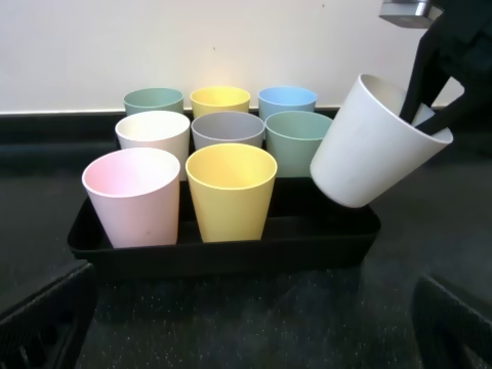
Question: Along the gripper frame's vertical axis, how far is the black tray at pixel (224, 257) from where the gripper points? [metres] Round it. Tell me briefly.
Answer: Move 0.10 metres down.

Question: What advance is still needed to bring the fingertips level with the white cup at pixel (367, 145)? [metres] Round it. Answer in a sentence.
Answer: Projected onto the approach axis, the distance from the fingertips to the white cup at pixel (367, 145) comes to 0.15 metres.

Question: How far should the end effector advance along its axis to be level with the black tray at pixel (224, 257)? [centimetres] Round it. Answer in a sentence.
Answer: The forward distance from the fingertips along the tool axis to the black tray at pixel (224, 257) is 15 centimetres.

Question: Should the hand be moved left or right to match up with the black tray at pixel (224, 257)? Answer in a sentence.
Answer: From the hand's current position, the black tray at pixel (224, 257) is to the left.

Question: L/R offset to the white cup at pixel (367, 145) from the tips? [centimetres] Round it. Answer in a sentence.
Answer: The side offset from the fingertips to the white cup at pixel (367, 145) works out to 8 centimetres to the right.

